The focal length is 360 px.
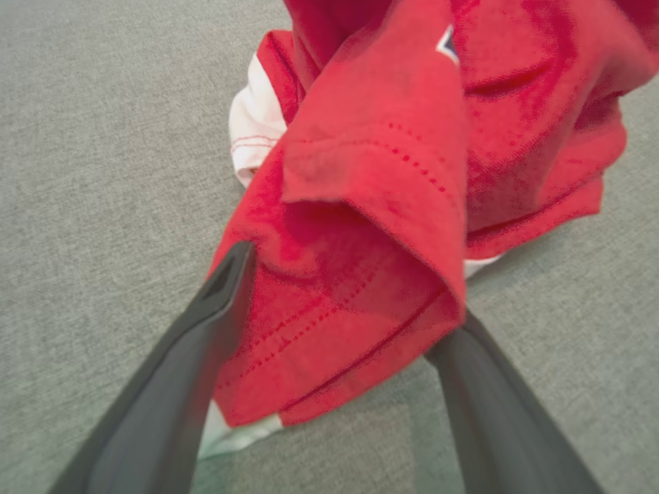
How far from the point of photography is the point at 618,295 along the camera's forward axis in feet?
0.413

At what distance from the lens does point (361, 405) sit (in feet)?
0.326

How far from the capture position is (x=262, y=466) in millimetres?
91

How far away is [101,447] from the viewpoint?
0.056 metres

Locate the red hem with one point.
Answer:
(355,326)

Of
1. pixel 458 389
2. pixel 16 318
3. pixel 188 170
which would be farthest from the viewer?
pixel 188 170

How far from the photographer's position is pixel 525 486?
0.184ft

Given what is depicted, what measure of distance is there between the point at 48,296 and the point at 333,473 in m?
0.094

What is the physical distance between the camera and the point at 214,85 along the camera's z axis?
5.82 inches

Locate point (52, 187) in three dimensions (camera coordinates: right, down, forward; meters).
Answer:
(-0.095, -0.020, 0.119)

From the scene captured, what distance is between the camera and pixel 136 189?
12.2 centimetres

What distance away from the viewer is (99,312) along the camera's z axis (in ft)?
0.335

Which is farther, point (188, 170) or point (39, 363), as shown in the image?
point (188, 170)

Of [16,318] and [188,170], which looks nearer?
[16,318]

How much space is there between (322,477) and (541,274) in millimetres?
95

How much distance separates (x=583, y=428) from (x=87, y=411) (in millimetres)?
134

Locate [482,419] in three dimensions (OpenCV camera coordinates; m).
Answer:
(0.027, 0.031, 0.066)
